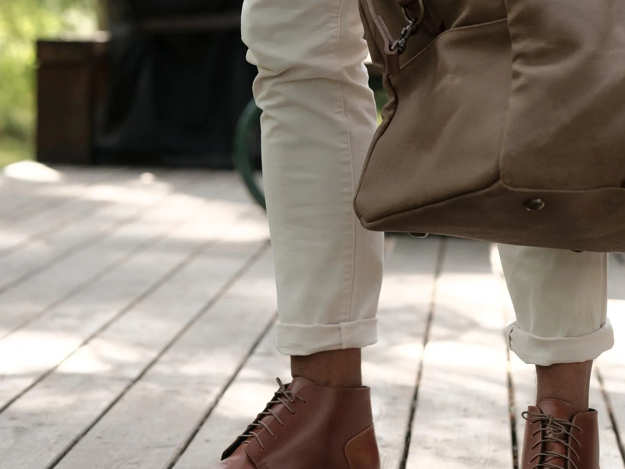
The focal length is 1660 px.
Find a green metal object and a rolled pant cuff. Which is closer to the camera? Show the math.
Green metal object: at (246, 150), depth ≈ 406.0 cm
Rolled pant cuff: at (559, 346), depth ≈ 183.1 cm
Comparison: 183.1 < 406.0
Closer to the camera: rolled pant cuff
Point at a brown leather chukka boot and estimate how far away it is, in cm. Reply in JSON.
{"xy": [281, 464], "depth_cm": 195.0}
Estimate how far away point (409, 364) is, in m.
2.696
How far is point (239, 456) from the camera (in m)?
1.951
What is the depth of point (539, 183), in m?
1.605
